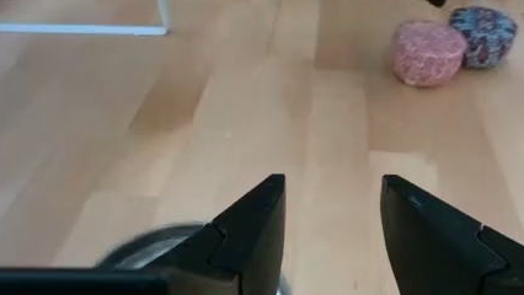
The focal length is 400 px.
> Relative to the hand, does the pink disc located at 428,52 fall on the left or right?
right
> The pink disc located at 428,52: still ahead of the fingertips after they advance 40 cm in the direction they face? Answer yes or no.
no
